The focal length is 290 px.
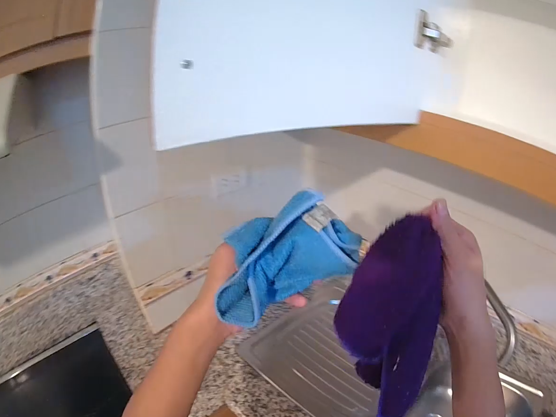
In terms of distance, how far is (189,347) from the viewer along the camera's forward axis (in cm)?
23.6

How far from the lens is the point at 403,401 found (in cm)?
19.3

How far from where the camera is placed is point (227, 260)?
0.245 meters

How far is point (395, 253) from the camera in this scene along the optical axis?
0.662 feet

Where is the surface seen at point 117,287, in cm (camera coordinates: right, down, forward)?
(-59.5, 26.2, 90.4)

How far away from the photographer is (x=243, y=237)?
0.227 metres

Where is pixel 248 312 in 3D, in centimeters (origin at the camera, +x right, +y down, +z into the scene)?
(-2.7, 8.5, 23.0)

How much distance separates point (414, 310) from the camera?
0.620 feet

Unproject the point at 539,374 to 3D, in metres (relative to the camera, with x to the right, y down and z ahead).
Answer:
(0.748, 0.491, 0.481)

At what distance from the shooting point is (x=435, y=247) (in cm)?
20.0

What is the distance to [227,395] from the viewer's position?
1.929 feet

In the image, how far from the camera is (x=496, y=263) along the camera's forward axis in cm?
57.2
